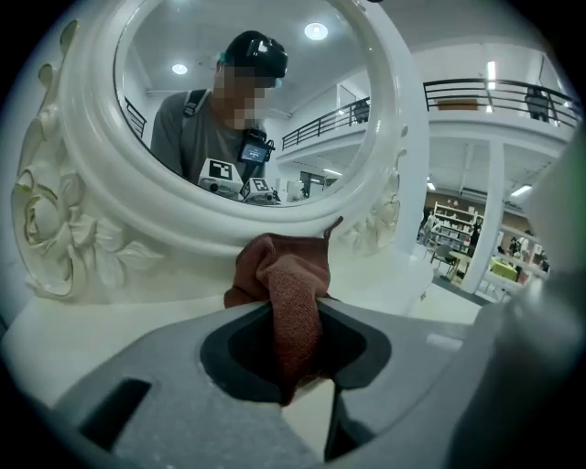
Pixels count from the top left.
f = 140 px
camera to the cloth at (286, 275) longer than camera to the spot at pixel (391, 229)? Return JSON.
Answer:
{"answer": false}
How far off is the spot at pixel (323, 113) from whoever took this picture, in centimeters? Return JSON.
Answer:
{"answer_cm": 388.6}
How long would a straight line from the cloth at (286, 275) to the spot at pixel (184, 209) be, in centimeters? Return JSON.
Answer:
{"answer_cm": 9.2}
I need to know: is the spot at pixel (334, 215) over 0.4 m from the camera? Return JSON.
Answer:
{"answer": false}
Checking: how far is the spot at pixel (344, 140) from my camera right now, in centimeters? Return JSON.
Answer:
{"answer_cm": 352.4}
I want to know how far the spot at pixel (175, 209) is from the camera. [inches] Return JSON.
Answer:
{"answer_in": 3.3}
